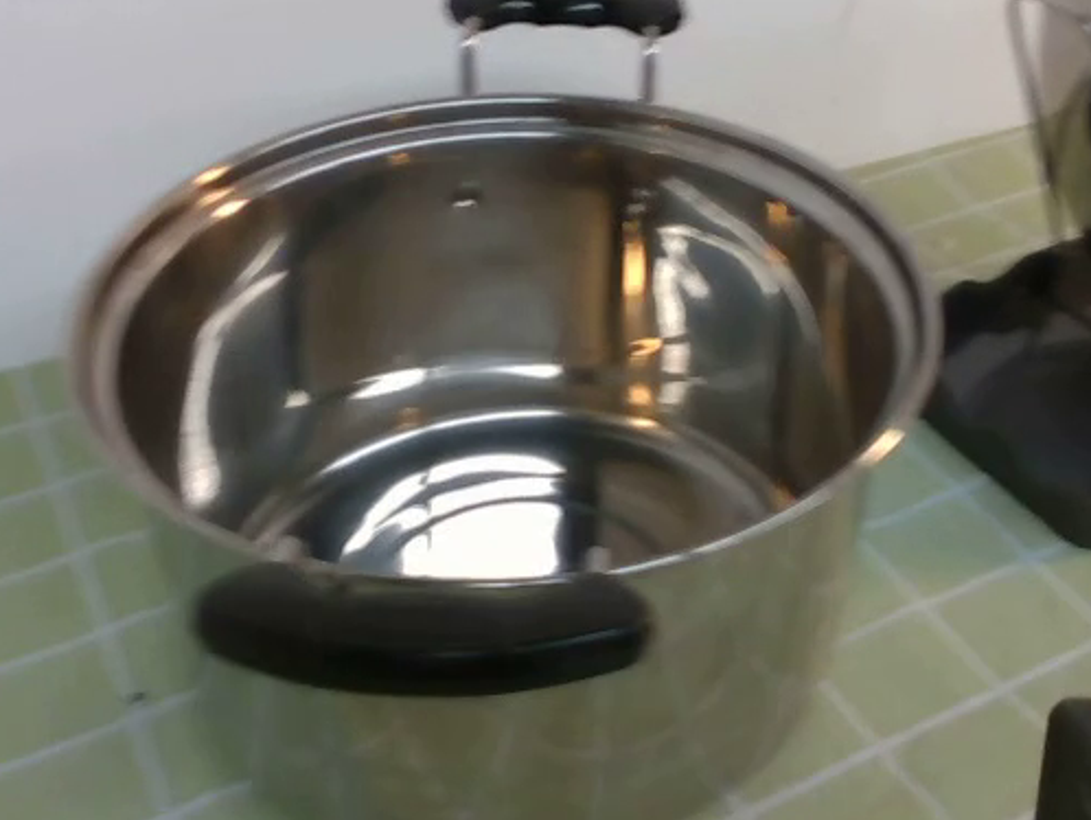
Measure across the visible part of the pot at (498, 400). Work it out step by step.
True size ≈ 25.0 cm
Edges: (301, 132), (757, 765)
Size in pixels = √((757 − 301)² + (765 − 132)²) = 780 px
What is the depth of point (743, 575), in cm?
30.7
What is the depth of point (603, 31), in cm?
59.7
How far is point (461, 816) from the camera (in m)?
0.352
